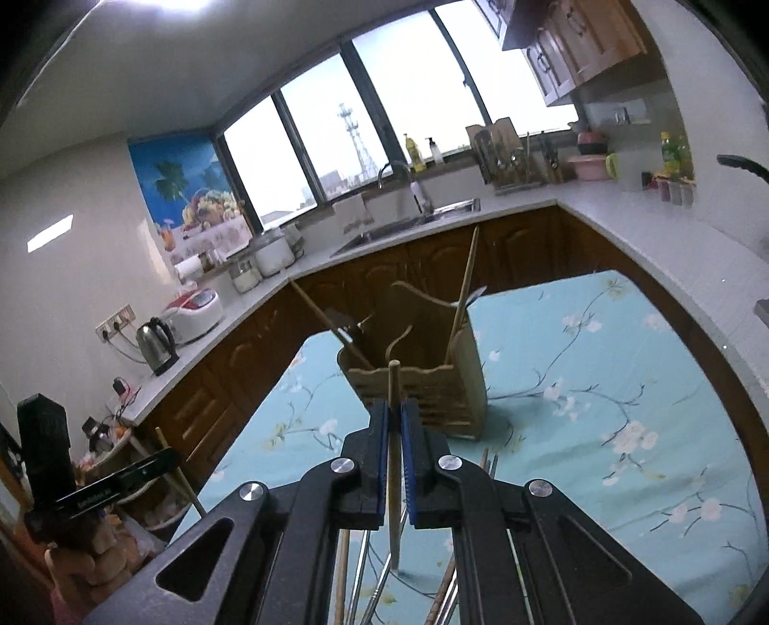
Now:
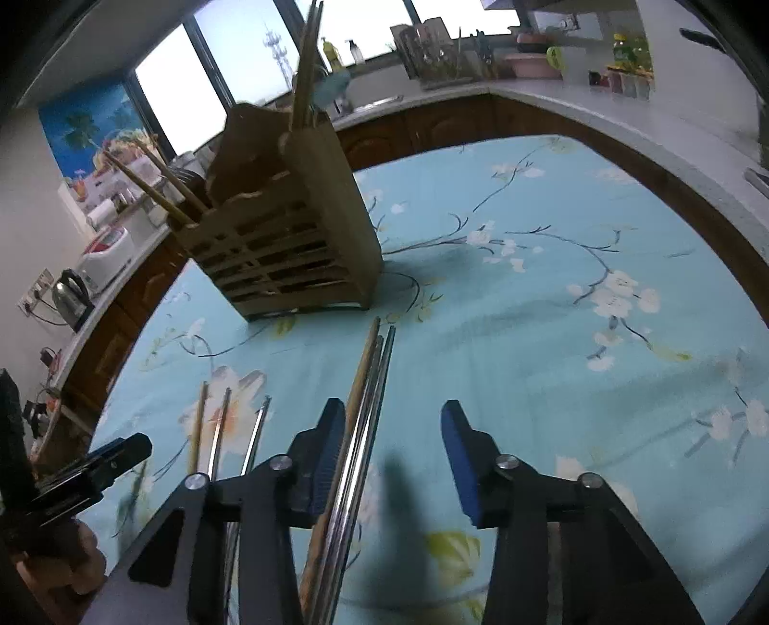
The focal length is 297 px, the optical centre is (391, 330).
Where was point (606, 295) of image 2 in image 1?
[622, 439]
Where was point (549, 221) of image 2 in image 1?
[598, 380]
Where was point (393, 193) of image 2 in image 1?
[490, 338]
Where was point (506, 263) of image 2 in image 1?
[567, 416]
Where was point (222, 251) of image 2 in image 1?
[383, 392]
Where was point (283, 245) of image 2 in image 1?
[434, 400]
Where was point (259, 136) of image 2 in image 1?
[415, 314]
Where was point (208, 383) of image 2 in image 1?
hidden
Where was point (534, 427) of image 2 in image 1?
hidden
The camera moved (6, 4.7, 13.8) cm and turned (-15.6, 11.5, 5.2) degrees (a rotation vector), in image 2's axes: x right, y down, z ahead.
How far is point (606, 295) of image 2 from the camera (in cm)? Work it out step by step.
Match in image 1: (622, 439)
Lens distortion: too large to triangulate
Depth by eye ≈ 15.7 cm
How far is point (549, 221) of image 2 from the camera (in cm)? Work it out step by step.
Match in image 1: (598, 380)
Lens distortion: too large to triangulate
Depth by eye ≈ 22.3 cm
